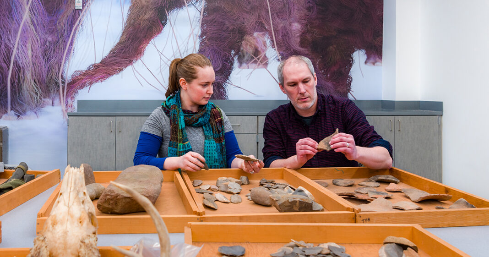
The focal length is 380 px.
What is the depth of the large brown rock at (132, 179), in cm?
111.1
